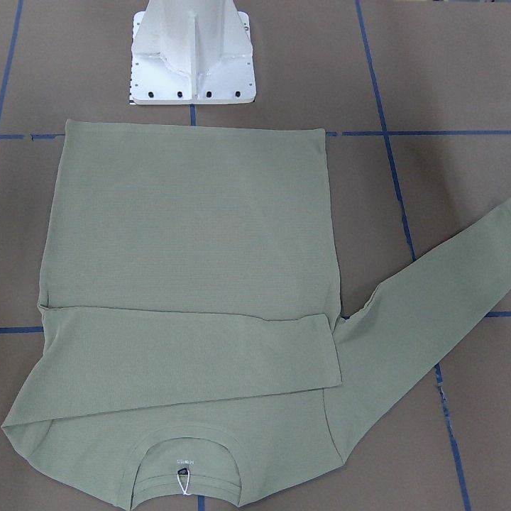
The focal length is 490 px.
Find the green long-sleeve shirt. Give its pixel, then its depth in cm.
(199, 352), 80.8 cm
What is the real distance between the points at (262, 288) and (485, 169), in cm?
53.7
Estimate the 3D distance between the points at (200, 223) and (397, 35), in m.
0.685
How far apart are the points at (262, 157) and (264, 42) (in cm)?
32.0
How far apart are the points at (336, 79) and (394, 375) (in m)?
0.648
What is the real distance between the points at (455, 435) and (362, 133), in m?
0.600
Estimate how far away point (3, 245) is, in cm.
88.0
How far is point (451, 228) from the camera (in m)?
0.933
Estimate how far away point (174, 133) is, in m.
0.992
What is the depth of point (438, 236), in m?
0.925
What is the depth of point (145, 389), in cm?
77.8
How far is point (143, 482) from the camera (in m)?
0.723
